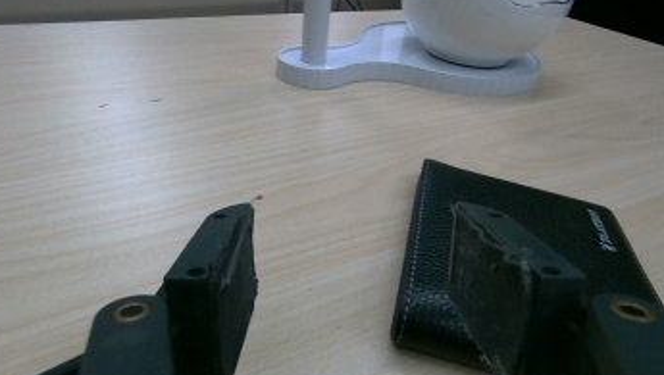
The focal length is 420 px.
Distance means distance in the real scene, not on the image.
Q1. What distance is there between point x=484, y=195 and point x=360, y=283?
A1. 3.0in

Q2. What's the camera's distance to point x=351, y=35?
A2. 17.7in

Q3. Depth of point x=360, y=283 from the viewer?
A3. 6.6in

